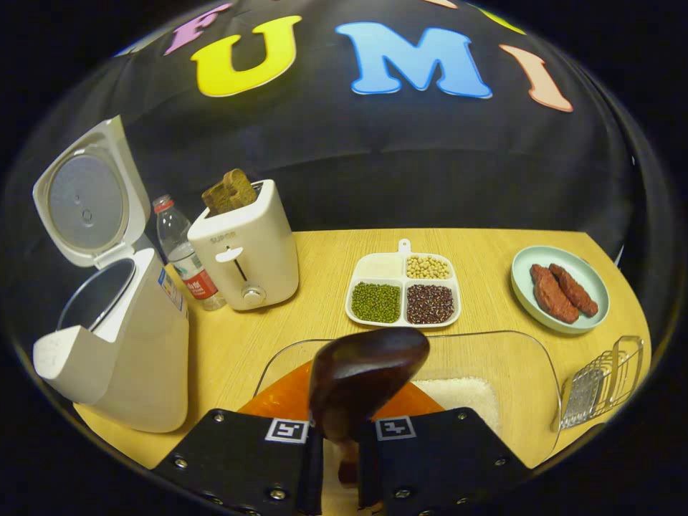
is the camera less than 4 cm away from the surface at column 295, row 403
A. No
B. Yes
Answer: A
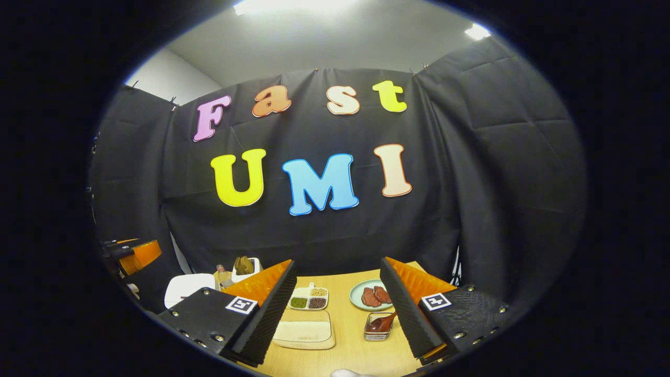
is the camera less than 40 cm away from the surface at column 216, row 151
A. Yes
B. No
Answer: B
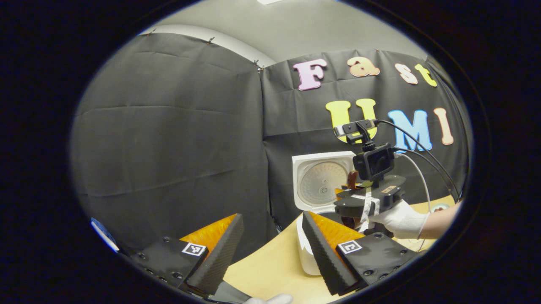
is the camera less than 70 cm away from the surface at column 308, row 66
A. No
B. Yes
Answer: A
